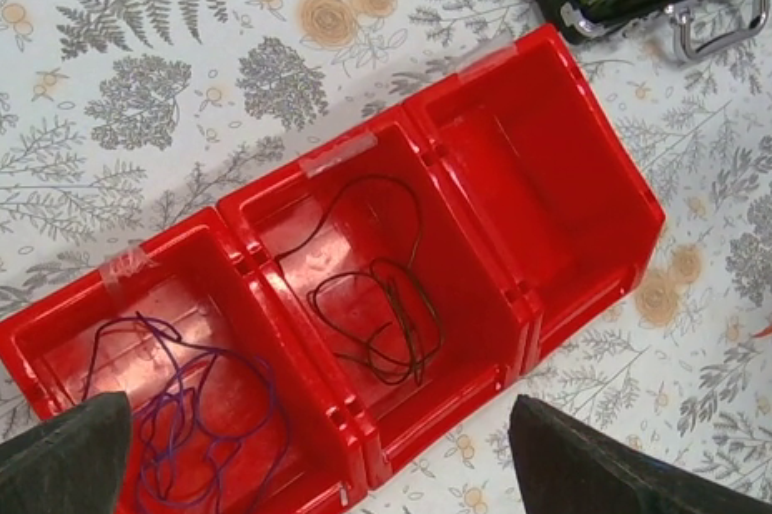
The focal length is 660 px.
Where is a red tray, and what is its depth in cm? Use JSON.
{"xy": [541, 217], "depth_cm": 46.5}
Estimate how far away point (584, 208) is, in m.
0.440
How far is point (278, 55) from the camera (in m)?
0.423
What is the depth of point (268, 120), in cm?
41.6
